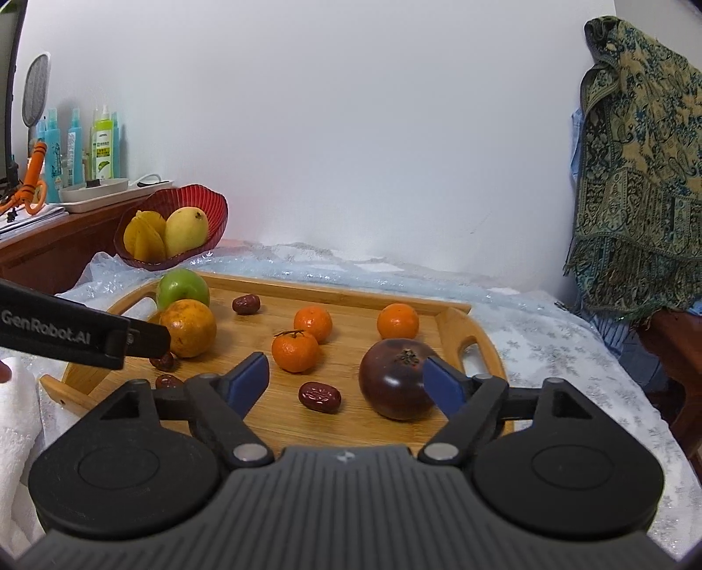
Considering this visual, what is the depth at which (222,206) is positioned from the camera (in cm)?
54.0

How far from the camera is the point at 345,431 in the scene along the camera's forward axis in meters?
0.213

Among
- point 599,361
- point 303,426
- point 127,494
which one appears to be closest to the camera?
point 127,494

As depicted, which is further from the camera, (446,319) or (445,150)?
(445,150)

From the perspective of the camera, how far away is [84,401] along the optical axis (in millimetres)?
168

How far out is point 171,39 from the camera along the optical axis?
565 mm

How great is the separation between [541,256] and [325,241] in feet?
1.577

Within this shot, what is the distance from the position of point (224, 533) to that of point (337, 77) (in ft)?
2.286

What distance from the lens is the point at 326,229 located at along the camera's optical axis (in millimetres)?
691

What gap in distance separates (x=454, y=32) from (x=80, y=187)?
0.839m

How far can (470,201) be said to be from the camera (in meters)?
0.618

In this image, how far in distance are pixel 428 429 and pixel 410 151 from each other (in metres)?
0.535

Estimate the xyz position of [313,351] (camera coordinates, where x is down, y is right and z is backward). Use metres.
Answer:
(0.058, -0.028, -0.263)

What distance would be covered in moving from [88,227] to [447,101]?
713 mm

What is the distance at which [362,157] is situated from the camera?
0.625 m

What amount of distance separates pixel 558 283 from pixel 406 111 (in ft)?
1.660

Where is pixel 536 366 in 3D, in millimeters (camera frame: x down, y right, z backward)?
(95, 207, -308)

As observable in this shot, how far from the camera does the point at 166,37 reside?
0.562 m

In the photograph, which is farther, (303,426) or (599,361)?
(599,361)

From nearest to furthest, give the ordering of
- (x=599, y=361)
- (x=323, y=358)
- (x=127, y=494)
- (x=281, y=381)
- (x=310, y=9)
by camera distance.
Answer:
(x=127, y=494) → (x=281, y=381) → (x=323, y=358) → (x=599, y=361) → (x=310, y=9)

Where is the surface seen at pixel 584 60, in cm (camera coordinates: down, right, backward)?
(-47.8, 51.4, -44.5)

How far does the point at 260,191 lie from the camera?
68.5 cm

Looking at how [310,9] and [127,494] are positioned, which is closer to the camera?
[127,494]
